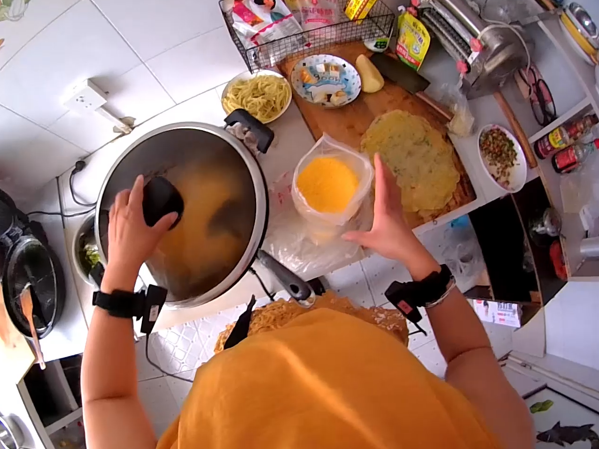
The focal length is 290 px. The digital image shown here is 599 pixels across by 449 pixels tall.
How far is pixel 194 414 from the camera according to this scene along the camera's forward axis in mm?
221

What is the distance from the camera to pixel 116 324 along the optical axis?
0.299m

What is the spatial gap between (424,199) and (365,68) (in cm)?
36.5

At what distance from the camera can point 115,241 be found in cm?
33.6

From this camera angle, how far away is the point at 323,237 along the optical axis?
622mm

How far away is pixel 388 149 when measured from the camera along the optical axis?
2.201 feet

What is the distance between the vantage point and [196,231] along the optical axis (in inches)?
20.63

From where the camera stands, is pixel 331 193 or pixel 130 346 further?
pixel 331 193

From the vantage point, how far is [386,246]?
410mm

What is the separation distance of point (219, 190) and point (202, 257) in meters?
0.146

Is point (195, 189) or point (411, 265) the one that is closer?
point (411, 265)

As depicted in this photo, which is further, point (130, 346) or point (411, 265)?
point (411, 265)

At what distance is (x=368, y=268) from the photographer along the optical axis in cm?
137.5

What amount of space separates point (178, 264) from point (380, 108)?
617 millimetres

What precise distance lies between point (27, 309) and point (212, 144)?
781mm

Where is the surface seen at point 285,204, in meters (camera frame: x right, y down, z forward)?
(-0.028, -0.041, 0.588)

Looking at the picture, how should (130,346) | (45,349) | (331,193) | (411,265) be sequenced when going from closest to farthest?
(130,346), (411,265), (331,193), (45,349)

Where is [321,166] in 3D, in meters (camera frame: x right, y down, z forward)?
(0.042, -0.106, 0.525)

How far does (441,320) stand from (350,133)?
50.0 cm

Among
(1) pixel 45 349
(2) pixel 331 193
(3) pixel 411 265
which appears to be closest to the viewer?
(3) pixel 411 265

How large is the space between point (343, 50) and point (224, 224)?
61.8cm

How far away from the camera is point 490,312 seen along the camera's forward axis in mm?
1176

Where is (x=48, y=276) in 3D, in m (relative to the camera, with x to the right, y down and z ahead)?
(-0.752, 0.146, 0.617)
